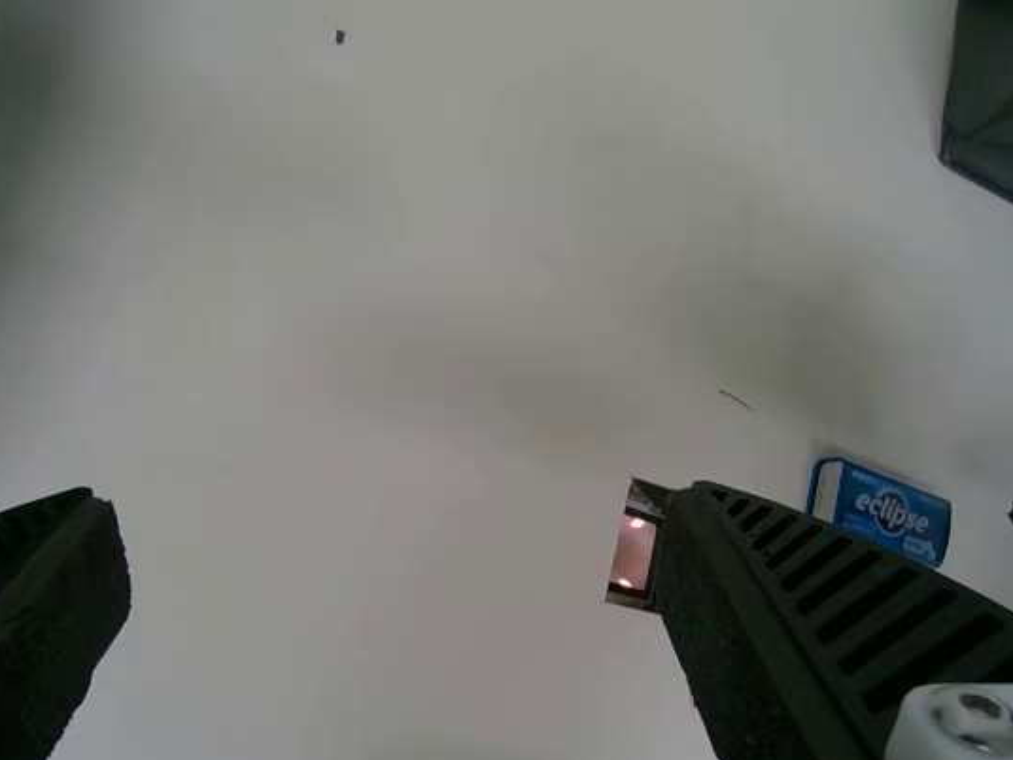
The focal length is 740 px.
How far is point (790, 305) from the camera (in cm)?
39.3
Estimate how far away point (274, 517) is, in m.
0.29
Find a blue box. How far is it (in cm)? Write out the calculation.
Pixel: (857, 500)
Opposite edges: (812, 481), (948, 537)
Size in the image = √((948 − 812)² + (537 − 481)²) = 147 px
Actual size ≈ 7.9 cm
Depth = focal length × actual size / size in the image = 740 × 7.9 / 147 = 39.8 cm
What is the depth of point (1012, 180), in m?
0.44
